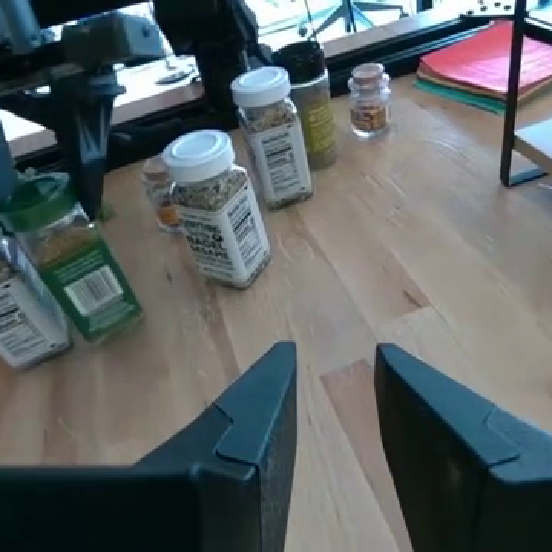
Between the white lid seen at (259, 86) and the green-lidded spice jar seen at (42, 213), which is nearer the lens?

The green-lidded spice jar.

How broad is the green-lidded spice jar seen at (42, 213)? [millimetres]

42 mm.

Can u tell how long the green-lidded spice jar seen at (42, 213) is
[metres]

0.11 m.

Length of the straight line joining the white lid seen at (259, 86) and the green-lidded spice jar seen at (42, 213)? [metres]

0.18 m.

